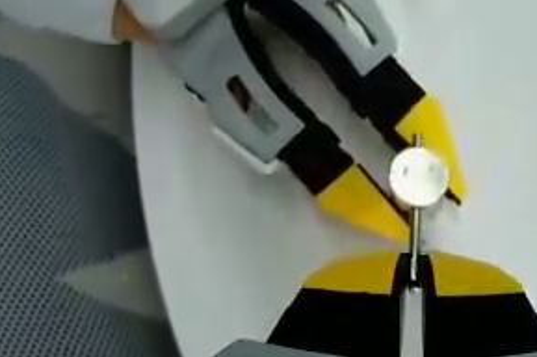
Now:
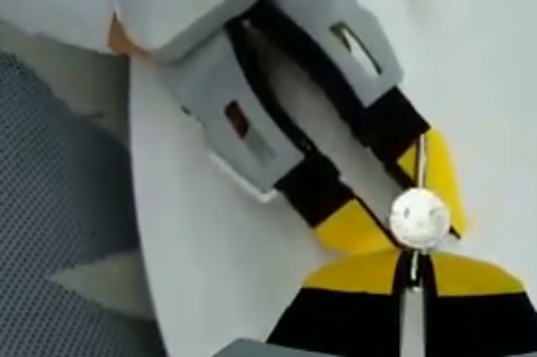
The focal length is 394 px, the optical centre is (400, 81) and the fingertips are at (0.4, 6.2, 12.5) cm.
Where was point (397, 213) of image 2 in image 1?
[396, 172]
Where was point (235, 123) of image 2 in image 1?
[237, 97]
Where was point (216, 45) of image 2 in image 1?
[216, 23]
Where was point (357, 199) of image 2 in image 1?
[357, 166]
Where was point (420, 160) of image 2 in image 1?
[417, 125]
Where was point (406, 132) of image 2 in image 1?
[402, 100]
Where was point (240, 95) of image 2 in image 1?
[241, 70]
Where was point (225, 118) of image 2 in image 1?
[228, 92]
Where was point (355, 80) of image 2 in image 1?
[351, 51]
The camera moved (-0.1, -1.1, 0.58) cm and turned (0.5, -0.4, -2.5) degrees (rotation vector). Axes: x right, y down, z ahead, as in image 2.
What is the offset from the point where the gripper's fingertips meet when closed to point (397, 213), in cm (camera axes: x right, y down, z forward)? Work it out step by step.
Match in image 1: (396, 172)
Lens distortion: too large to triangulate
Depth: about 12.2 cm
Right of the camera: about -0.1 cm
Down from the camera: about 4.3 cm
Offset = (right, down, depth) - fingertips = (-0.1, 4.3, 12.2) - (0.4, 6.2, 12.5) = (-0.5, -1.9, -0.3) cm
If I closed now, would that point be between the fingertips? no
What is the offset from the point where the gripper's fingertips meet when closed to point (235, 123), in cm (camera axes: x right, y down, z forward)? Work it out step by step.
Match in image 1: (237, 97)
Lens distortion: large, but it mostly cancels out here
Without the rotation = (237, 97) rotated by (-0.5, 0.4, 2.5) degrees = (240, 93)
Disparity in y = 93 - 123 = -30 px
Pixels from centre = 93 - 81 = 12 px
Depth = (focal length * move down - pixels from centre * move ahead) / disparity = (394 * (-1.1) - 12 * 0.58) / (-30) = (-433.4 - 6.96) / (-30) = -440.36 / (-30) = 14.7 cm
Right of the camera: about -6.6 cm
Down from the camera: about 1.7 cm
Offset = (right, down, depth) - fingertips = (-6.6, 1.7, 14.7) - (0.4, 6.2, 12.5) = (-7.0, -4.5, 2.2) cm
If I closed now, would that point be between the fingertips? no
